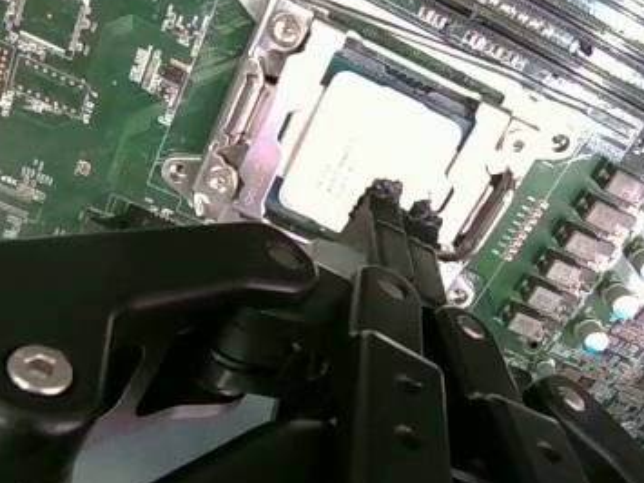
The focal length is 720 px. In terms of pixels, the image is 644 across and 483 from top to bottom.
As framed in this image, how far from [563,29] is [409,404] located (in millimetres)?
137

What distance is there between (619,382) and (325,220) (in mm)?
118

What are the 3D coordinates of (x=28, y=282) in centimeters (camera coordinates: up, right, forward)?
(-0.5, -3.3, 8.1)

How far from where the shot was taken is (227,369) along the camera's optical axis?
0.348ft

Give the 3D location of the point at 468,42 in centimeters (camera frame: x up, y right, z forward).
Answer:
(5.2, 3.9, 19.2)

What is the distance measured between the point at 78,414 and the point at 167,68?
0.146 meters

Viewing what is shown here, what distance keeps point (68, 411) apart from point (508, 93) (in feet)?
0.522

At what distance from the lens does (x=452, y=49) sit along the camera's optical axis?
0.572ft

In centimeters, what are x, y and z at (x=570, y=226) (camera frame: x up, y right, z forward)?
(0.4, 7.4, 21.3)

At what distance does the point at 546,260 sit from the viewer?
217mm

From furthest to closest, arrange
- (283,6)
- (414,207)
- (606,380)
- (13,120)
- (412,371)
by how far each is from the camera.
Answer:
(606,380) → (13,120) → (283,6) → (414,207) → (412,371)

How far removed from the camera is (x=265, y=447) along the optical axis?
80 mm

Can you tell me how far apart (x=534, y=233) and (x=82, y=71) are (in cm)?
13.7

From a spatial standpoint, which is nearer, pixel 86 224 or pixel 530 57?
pixel 530 57

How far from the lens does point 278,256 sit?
0.365 ft

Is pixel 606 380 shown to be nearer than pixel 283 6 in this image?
No

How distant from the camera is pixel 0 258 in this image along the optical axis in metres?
0.083

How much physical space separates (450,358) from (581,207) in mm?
116

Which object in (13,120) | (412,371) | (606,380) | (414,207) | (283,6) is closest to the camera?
(412,371)

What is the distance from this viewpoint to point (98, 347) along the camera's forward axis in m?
0.077

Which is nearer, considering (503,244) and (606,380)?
(503,244)

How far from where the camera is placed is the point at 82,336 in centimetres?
7.8

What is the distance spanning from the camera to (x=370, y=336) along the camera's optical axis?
98 mm
